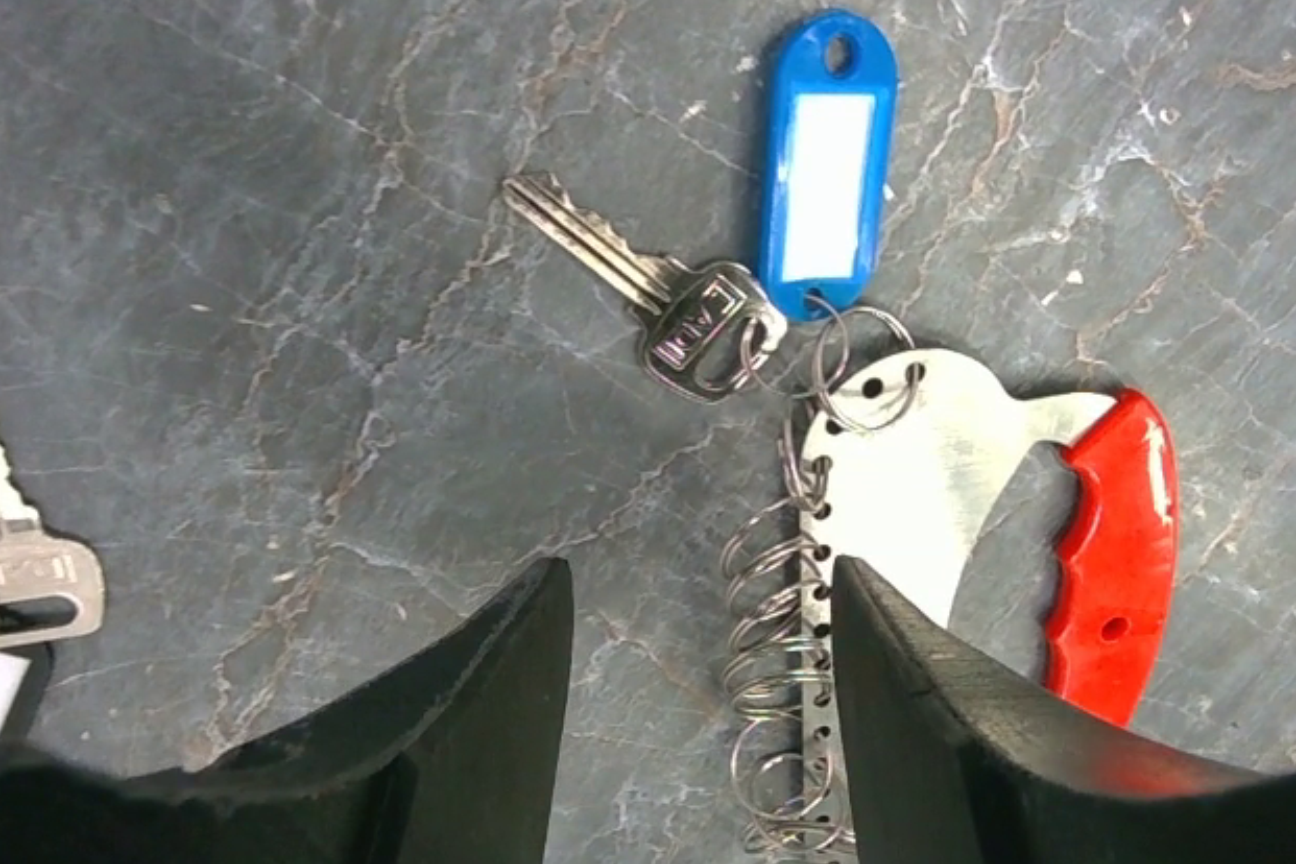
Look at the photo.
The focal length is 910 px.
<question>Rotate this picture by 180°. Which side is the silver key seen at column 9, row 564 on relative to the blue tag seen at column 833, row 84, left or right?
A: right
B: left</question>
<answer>A: right</answer>
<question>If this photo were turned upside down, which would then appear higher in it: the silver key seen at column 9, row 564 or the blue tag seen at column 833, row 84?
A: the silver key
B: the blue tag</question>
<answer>A: the silver key</answer>
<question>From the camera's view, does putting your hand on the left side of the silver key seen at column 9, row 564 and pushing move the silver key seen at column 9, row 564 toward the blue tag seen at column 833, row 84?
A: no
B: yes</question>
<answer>B: yes</answer>
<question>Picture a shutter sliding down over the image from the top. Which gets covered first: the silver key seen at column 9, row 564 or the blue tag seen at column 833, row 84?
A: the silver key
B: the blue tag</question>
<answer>B: the blue tag</answer>
